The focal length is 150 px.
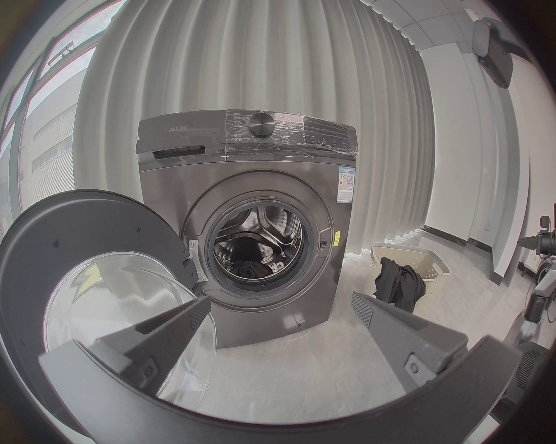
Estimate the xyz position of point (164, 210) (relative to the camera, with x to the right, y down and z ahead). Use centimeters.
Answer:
(-26.7, -2.6, 30.4)

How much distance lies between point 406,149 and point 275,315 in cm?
175.2

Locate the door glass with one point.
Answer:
[115, 306]

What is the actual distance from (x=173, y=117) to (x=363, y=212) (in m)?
1.257

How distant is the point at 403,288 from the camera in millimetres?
440

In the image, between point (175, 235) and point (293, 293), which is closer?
point (175, 235)

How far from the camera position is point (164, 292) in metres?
0.215

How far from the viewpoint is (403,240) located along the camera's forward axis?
1452 mm

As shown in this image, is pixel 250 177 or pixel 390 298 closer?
pixel 250 177

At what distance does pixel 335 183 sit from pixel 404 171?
4.572 ft

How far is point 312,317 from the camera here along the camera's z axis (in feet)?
1.911

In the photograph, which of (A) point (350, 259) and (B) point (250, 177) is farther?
(A) point (350, 259)

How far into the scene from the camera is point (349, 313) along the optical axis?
0.681 meters

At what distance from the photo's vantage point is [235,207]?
35.5 cm

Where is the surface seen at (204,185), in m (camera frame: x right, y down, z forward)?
(-0.165, -0.084, 0.316)

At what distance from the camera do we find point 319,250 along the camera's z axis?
0.480 meters

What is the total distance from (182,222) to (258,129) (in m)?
0.278

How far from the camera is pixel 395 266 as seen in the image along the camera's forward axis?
0.481 meters
